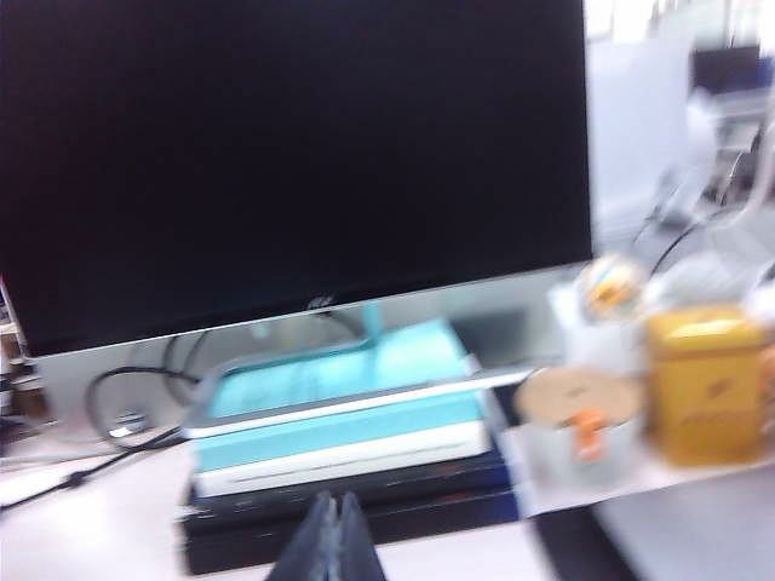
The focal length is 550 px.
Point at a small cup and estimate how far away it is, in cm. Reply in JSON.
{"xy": [580, 418], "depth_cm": 44.8}
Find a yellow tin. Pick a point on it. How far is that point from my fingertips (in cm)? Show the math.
Where the fingertips would meet: at (342, 503), depth ≈ 9.6 cm
Yellow tin: at (706, 385), depth ≈ 46.7 cm
Ahead = object depth − fingertip depth = 46.7 − 9.6 = 37.1 cm
Right of the fingertips ≈ 27.2 cm
Down from the fingertips ≈ 4.4 cm
Straight-line distance = √(ahead² + right² + down²) = √(37.1² + 27.2² + 4.4²) = 46.2 cm
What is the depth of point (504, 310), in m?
0.708
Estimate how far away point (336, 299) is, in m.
0.512
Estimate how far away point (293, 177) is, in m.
0.473
